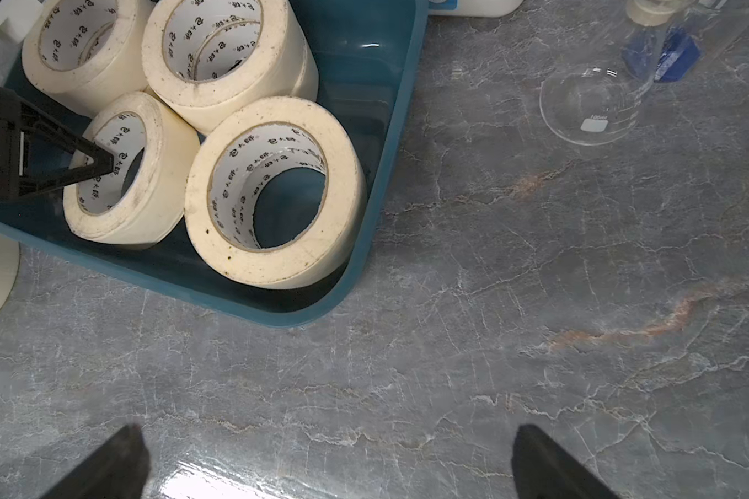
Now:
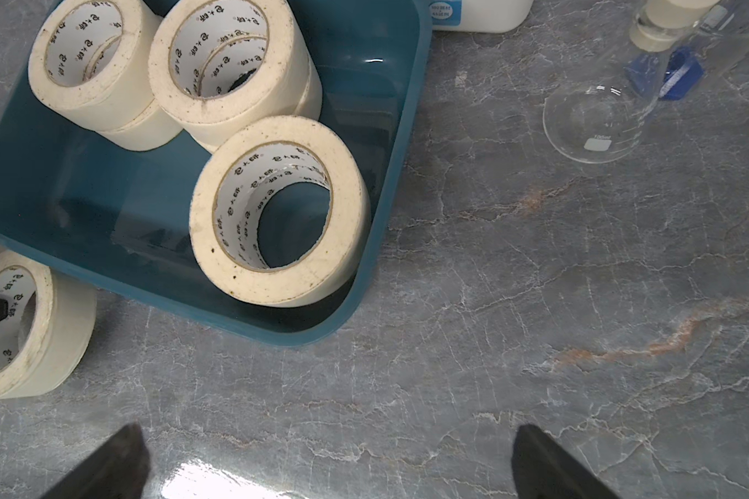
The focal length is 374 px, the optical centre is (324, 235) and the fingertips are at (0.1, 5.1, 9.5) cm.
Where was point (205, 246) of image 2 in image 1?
[199, 227]
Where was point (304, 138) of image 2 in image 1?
[299, 119]
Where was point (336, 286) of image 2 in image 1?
[331, 268]
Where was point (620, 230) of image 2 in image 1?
[617, 211]
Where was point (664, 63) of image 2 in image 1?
[660, 42]
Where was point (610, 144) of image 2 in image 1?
[607, 124]
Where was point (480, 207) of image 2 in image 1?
[476, 190]
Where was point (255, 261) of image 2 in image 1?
[250, 244]
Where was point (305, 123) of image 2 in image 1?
[300, 104]
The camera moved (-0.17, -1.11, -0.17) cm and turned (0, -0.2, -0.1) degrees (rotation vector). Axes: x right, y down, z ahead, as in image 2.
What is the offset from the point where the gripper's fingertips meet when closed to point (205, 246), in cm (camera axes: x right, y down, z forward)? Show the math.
Same point in image 1: (199, 227)
Lens distortion: small, but non-square pixels can throw off triangulation
Depth by eye ≈ 24.0 cm
Right of the camera = (x − centre x) × depth ÷ focal length = (205 − 324) × 24.0 ÷ 374 = -7.6 cm
Down from the camera = (y − centre y) × depth ÷ focal length = (246 − 235) × 24.0 ÷ 374 = 0.7 cm
From the fingertips = (right, down, depth) − fingertips = (-7.6, 0.7, 24.0) − (0.1, 5.1, 9.5) = (-7.7, -4.4, 14.5) cm
Between the fingers? no
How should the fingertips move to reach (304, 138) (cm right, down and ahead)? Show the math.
Same point in image 1: (299, 119)
Lens distortion: small
Without the rotation = (299, 119) rotated by (0, 0.2, 0.1) degrees = (301, 119)
Parallax in y = 119 − 138 = -19 px
Pixels from centre = 119 − 235 = -116 px
Depth = (focal length × move down − pixels from centre × move ahead) ÷ parallax = (374 × (-1.11) − (-116) × (-0.17)) ÷ (-19) = (-415.14 − 19.72) ÷ (-19) = -434.86 ÷ (-19) = 22.9 cm
Right of the camera ≈ -1.2 cm
Down from the camera ≈ -5.5 cm
From the fingertips = (right, down, depth) − fingertips = (-1.2, -5.5, 22.9) − (0.1, 5.1, 9.5) = (-1.3, -10.6, 13.4) cm
Between the fingers? no
